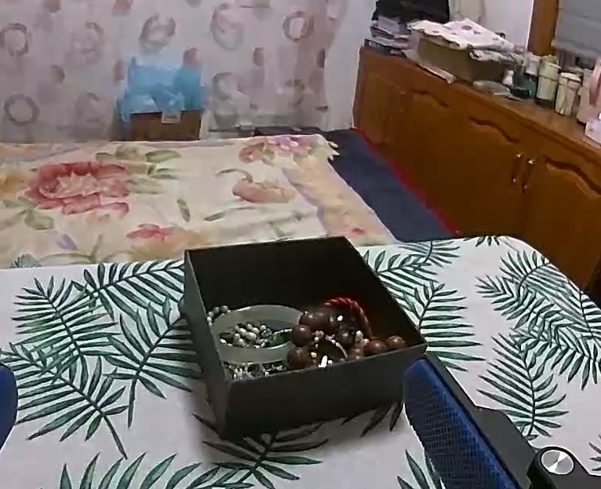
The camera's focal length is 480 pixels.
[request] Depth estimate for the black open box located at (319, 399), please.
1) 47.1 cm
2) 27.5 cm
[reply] 2
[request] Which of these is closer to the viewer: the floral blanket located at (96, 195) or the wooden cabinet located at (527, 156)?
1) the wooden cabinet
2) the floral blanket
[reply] 2
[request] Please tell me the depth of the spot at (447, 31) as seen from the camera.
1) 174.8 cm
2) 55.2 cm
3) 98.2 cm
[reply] 1
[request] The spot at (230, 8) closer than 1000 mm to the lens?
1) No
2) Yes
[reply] 1
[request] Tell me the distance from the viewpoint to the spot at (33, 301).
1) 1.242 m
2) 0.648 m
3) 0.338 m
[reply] 3
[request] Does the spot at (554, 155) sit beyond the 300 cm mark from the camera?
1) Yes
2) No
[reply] 2
